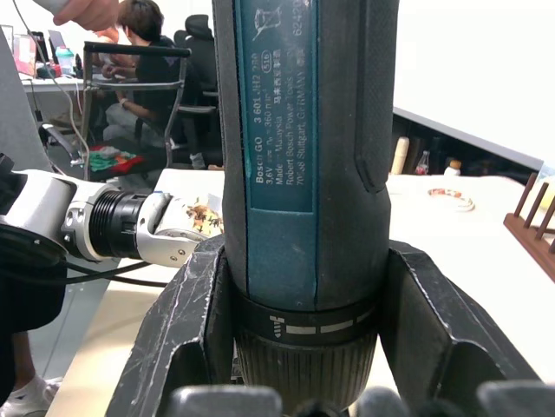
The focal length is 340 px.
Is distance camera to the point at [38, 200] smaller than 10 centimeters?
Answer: No.
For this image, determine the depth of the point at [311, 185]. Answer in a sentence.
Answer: The point at [311, 185] appears at a camera distance of 6.3 centimeters.
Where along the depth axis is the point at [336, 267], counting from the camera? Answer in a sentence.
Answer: Along the camera's viewing axis, the point at [336, 267] is 6.8 centimeters out.
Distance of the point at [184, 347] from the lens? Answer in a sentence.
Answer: The point at [184, 347] sits 5.7 centimeters from the camera.
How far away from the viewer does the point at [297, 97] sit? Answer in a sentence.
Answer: In camera coordinates, the point at [297, 97] has a depth of 6.0 centimeters.
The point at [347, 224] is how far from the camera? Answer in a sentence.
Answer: From the lens, the point at [347, 224] is about 6.6 centimeters away.
